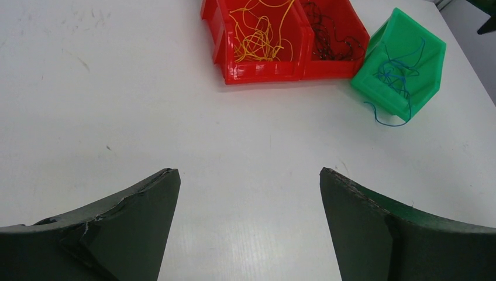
Q: The red two-part bin seen at [241, 72] within 300 mm of the fingers' ends? (yes/no)
A: Yes.
